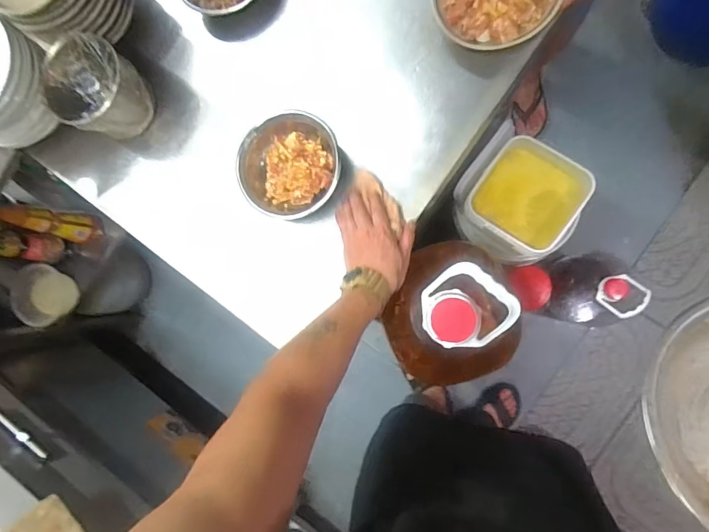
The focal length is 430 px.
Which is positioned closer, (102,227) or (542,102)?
(102,227)

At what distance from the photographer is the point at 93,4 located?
0.707 metres

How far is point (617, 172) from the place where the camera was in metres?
1.490

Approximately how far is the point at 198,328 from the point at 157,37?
1079 mm

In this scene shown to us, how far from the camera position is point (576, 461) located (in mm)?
759

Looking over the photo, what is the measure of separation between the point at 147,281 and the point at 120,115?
2.914 feet

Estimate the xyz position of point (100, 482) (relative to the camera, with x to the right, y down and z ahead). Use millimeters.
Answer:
(-570, 487, 975)

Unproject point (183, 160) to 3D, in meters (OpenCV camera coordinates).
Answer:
(-0.316, -0.194, 0.802)

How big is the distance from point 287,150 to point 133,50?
0.351 m

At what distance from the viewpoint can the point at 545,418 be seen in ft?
4.553

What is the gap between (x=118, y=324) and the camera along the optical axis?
143.8 centimetres

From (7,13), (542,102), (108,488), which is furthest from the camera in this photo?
(542,102)

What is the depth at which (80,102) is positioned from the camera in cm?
76.6

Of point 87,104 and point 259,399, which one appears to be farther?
point 87,104

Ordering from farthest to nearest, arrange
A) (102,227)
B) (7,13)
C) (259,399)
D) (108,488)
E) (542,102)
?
(542,102), (102,227), (108,488), (7,13), (259,399)

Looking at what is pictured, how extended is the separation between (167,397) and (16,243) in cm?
77.9

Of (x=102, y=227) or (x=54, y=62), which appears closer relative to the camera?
(x=54, y=62)

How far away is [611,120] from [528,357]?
83.6 centimetres

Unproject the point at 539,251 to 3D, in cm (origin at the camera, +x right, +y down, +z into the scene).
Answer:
(38.0, -2.9, 89.1)

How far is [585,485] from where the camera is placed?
67.8cm

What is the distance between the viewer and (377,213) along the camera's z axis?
69.4 centimetres

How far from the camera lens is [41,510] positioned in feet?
2.378

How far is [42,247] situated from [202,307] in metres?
0.589
